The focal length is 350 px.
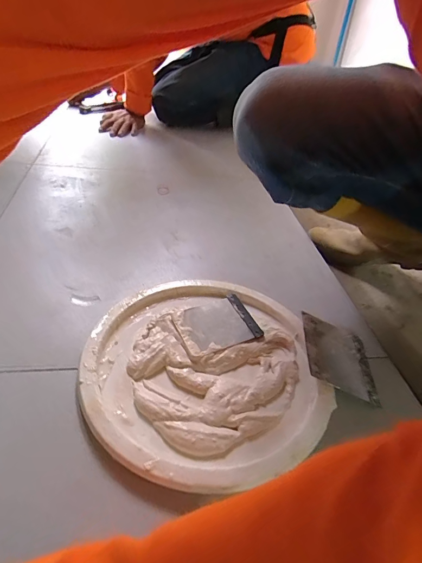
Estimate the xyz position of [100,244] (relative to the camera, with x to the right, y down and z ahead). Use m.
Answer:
(-0.198, -0.067, 0.630)

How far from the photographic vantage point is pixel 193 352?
0.437 metres

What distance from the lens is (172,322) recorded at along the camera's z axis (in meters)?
0.472

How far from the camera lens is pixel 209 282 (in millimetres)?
550

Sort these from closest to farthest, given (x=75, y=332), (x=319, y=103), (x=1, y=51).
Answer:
(x=1, y=51) < (x=319, y=103) < (x=75, y=332)

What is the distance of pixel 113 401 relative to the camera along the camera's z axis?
1.262 ft

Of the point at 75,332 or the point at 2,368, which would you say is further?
the point at 75,332

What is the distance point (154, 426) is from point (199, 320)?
0.154 meters

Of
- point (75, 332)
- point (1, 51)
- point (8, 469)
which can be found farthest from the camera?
point (75, 332)

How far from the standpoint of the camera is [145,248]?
2.055ft

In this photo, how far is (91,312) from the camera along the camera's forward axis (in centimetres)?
49.3

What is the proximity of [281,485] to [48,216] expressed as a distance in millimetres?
642

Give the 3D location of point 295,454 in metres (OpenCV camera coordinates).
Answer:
(0.084, 0.172, 0.349)

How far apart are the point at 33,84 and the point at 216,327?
330 millimetres

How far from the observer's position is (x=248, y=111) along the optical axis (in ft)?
1.309

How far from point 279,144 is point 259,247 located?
29.2 cm

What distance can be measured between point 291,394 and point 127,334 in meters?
0.220

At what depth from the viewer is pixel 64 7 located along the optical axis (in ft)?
0.720

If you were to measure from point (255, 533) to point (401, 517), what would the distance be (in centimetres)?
6.9

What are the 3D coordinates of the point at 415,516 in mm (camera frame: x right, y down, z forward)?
(71, 81, 122)

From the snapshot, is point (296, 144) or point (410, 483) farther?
point (296, 144)

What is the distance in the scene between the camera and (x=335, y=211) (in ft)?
1.638
